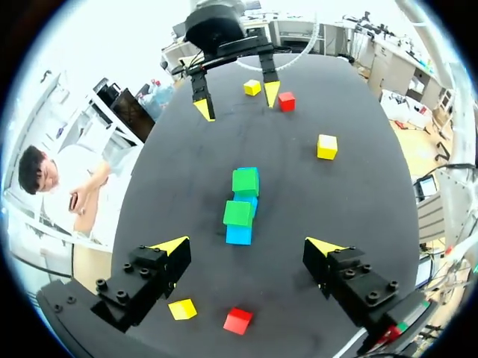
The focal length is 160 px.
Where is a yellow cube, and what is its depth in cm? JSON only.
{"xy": [327, 148], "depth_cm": 23.0}
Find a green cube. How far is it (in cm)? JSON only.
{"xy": [240, 212], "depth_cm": 18.8}
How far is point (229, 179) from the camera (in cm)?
27.9
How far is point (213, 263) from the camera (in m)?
0.222
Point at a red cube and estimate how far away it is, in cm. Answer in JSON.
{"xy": [286, 98], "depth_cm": 29.7}
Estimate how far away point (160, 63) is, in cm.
157.8
